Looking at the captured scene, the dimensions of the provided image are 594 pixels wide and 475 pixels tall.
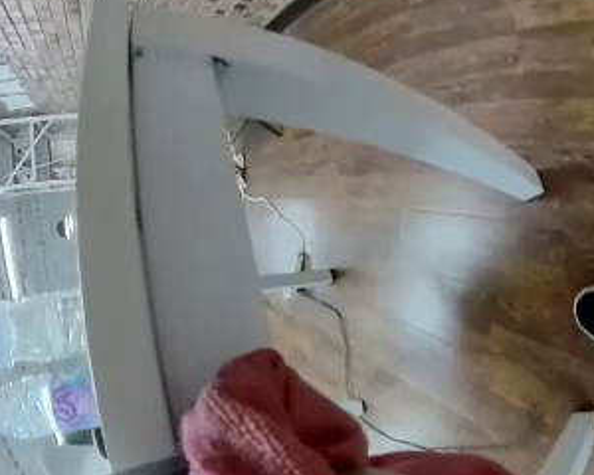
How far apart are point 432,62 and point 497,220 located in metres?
0.463

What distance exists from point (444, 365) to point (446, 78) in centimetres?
76.2

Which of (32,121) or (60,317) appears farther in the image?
(32,121)

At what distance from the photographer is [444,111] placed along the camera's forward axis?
0.344 m

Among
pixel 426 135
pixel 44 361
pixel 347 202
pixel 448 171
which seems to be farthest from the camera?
pixel 347 202

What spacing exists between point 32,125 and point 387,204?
2.938 m

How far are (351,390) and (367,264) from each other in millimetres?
482

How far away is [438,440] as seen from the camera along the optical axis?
27.77 inches

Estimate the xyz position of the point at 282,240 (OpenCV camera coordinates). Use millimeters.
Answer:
(-70, 13, 1451)

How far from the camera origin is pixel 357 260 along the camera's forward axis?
40.87 inches

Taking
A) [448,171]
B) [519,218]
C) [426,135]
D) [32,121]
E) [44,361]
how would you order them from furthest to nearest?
[32,121] > [448,171] > [519,218] > [426,135] > [44,361]

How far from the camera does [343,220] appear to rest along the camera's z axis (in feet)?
3.612

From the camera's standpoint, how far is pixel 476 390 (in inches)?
25.54

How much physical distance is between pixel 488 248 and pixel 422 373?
39.3 centimetres

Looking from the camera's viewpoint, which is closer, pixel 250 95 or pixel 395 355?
pixel 250 95

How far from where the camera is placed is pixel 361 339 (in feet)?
3.296

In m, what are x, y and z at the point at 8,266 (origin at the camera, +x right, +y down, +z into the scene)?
(-4.213, 0.183, 3.256)

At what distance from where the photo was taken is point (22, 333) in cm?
19.3

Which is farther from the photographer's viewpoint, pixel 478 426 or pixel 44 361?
pixel 478 426

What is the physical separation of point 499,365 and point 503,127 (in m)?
0.548

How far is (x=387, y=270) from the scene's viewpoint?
92.9 centimetres

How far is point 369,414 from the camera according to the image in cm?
94.2

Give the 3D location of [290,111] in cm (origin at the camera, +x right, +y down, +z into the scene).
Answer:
(-0.5, -10.9, 26.1)
